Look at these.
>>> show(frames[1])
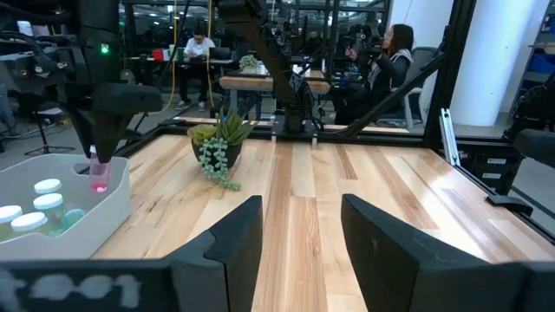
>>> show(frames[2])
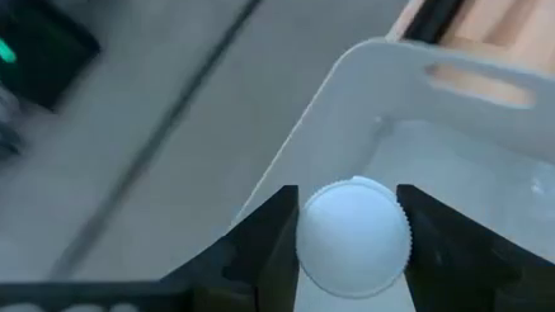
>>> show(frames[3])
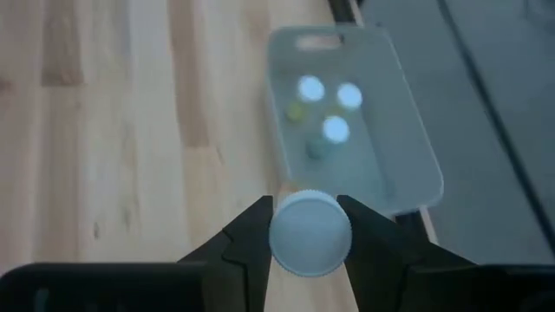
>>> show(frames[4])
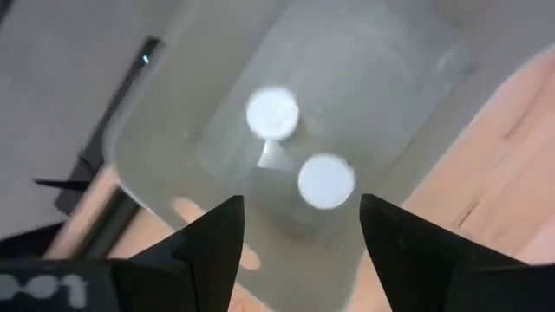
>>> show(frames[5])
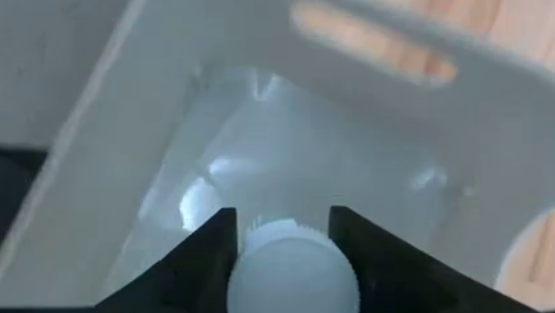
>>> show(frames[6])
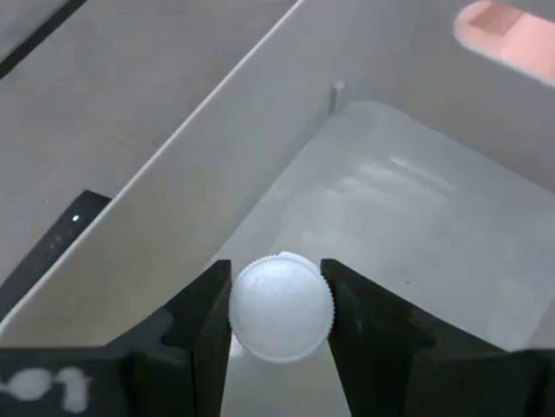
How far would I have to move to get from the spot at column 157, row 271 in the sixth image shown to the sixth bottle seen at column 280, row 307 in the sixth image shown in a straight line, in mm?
64 millimetres
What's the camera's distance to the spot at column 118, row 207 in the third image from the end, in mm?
212 millimetres
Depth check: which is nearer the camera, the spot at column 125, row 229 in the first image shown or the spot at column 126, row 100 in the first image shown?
the spot at column 126, row 100 in the first image shown
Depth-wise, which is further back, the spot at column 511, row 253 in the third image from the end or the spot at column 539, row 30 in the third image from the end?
the spot at column 511, row 253 in the third image from the end
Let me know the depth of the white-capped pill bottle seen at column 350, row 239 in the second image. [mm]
88 millimetres
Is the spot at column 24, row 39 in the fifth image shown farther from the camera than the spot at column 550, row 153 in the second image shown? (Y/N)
Y
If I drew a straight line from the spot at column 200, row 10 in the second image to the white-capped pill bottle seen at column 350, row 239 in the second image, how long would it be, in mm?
2129 millimetres
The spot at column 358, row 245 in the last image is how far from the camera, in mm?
169 millimetres
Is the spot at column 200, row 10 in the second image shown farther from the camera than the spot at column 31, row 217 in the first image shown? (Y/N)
Y
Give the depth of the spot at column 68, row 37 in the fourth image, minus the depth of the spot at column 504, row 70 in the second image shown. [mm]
740 millimetres
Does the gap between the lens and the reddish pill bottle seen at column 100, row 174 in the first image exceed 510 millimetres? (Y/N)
N
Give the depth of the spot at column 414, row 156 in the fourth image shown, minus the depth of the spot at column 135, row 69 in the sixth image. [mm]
-1033 millimetres
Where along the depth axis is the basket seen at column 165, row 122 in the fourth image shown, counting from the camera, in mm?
161 millimetres
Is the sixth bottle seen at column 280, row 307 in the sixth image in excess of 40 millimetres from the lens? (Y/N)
Y
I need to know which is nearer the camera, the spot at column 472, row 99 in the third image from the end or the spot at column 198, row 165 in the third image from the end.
the spot at column 472, row 99 in the third image from the end
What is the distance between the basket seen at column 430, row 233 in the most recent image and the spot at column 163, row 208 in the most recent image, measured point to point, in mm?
117 millimetres
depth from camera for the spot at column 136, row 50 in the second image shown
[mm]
2183 millimetres
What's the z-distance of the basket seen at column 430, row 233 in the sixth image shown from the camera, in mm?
170 millimetres
